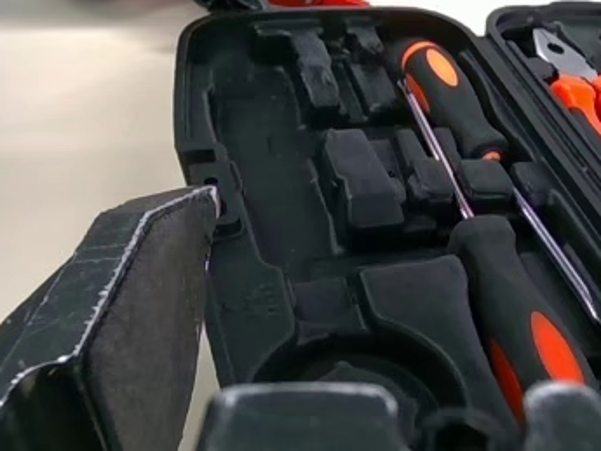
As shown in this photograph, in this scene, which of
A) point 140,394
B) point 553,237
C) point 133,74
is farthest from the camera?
point 133,74

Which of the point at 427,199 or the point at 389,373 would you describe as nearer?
the point at 389,373

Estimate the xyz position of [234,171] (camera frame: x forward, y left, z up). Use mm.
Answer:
(249, 23, 20)

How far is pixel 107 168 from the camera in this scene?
11.07 inches

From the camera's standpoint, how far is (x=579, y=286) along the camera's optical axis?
8.76 inches

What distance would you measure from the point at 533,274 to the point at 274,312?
0.09m

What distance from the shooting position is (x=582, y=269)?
0.23 m

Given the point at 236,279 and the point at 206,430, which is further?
the point at 236,279

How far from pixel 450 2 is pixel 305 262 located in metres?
0.25

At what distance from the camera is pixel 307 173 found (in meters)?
0.28

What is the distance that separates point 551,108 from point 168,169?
16.0 centimetres

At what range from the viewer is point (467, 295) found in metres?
0.22

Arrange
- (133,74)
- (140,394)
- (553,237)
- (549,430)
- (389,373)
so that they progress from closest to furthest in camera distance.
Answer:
(549,430)
(140,394)
(389,373)
(553,237)
(133,74)

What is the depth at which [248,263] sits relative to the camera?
21.9 centimetres

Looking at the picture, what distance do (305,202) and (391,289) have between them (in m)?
0.06

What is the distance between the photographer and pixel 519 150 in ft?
0.89

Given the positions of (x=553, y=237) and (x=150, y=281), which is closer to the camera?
(x=150, y=281)

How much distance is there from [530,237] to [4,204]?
0.19 meters

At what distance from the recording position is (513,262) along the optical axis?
22.2cm

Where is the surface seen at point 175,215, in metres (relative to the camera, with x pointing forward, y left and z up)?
(0.084, 0.015, 0.001)

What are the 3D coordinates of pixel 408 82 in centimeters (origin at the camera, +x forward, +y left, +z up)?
(31.0, -5.0, 6.6)

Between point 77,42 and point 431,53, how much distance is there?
0.562 feet

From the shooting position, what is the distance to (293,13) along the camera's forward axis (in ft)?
1.07
